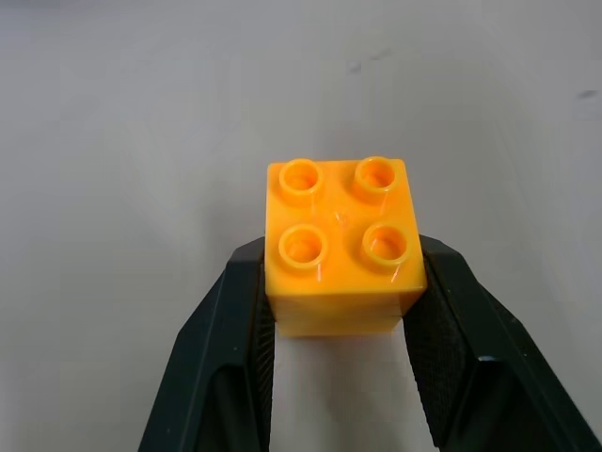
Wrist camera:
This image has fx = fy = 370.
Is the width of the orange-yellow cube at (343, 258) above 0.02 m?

yes

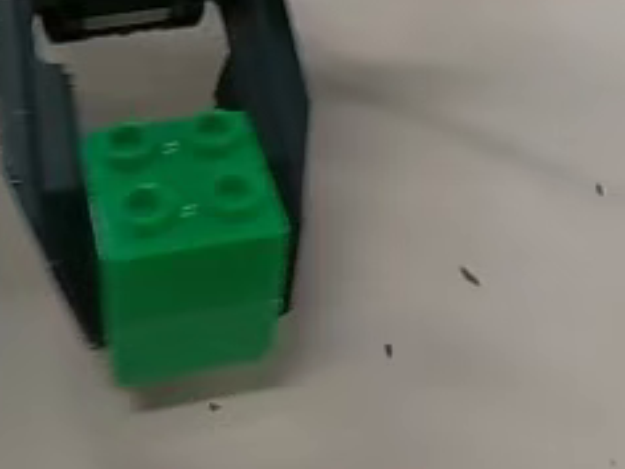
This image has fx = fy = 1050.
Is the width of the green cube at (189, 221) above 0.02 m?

yes

